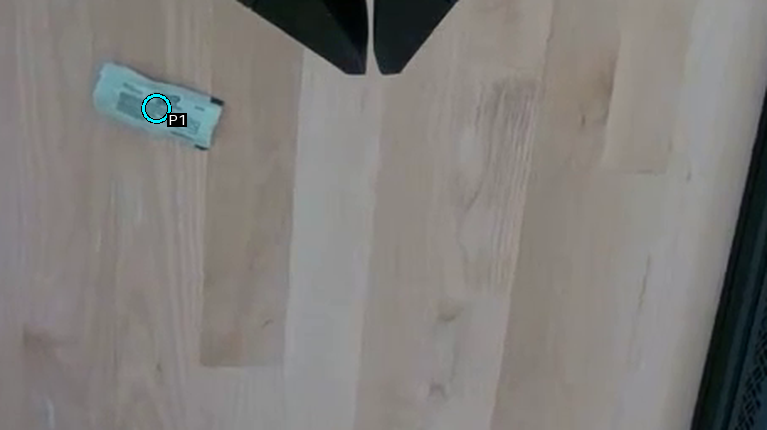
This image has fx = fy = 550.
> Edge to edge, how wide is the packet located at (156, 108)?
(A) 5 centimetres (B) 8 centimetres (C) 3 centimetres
(C)
